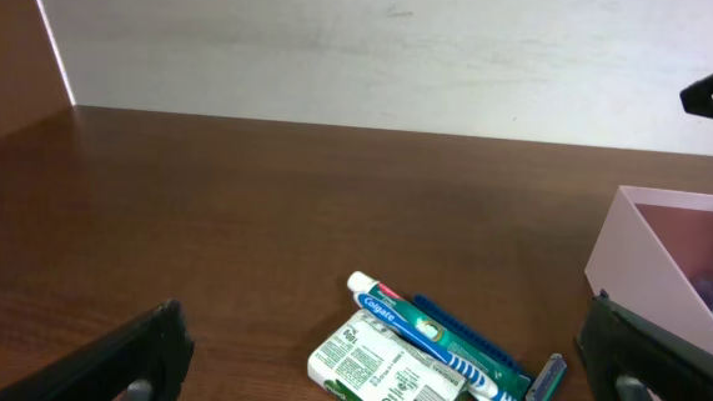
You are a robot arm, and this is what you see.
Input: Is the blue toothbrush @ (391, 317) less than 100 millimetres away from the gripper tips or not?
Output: nope
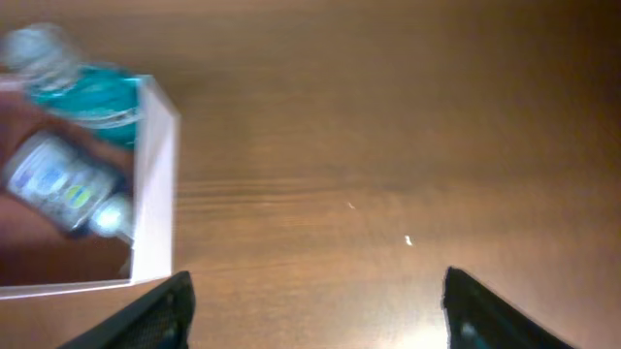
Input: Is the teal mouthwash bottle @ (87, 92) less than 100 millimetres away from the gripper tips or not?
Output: nope
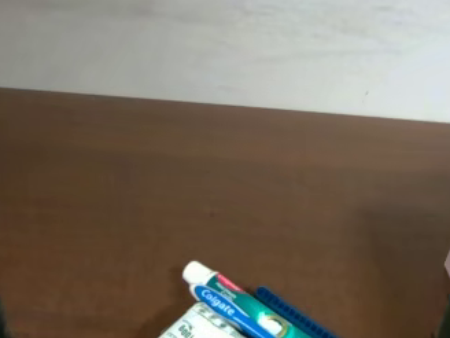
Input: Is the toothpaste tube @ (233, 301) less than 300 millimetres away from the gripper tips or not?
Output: yep
